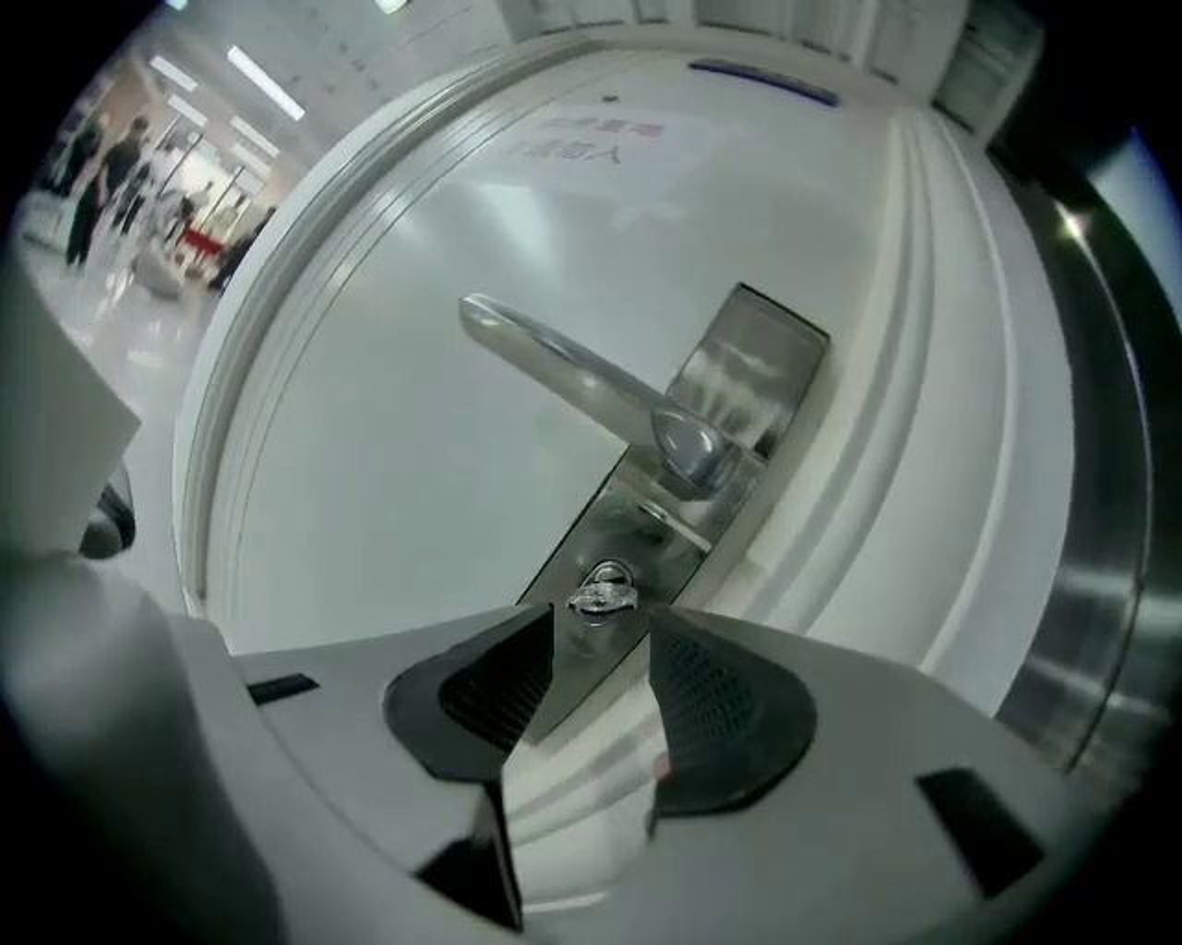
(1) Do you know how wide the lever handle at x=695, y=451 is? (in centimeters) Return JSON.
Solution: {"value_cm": 2.0}
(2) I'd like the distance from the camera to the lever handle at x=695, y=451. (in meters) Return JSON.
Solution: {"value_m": 0.085}
